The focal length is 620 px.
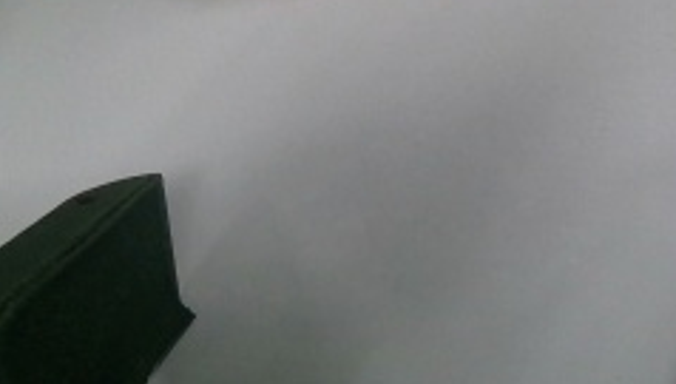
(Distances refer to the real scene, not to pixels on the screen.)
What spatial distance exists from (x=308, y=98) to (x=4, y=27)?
0.07 metres

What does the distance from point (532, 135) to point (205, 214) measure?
0.192ft

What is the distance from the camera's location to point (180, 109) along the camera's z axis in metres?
0.12

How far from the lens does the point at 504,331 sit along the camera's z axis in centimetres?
9.4

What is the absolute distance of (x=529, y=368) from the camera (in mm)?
91

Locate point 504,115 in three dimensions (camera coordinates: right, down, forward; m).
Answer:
(0.030, -0.014, 0.109)

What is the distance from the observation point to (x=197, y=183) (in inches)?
4.40

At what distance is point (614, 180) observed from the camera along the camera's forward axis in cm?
10.1

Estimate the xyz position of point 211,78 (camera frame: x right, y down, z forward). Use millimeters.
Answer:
(-24, -22, 120)

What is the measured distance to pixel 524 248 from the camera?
99 millimetres

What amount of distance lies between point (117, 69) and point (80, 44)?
1.1 centimetres

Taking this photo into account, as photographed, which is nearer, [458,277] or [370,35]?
[458,277]

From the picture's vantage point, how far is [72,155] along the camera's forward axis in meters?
0.12

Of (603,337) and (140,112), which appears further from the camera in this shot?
(140,112)

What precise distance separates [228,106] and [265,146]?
11mm

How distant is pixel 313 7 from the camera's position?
0.12m

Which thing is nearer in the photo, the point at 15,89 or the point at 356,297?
the point at 356,297

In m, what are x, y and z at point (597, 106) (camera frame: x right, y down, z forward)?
(0.048, -0.016, 0.107)

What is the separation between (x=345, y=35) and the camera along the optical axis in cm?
12.1

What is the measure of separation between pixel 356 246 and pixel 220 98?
0.129 feet

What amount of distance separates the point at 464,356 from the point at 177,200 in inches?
2.18
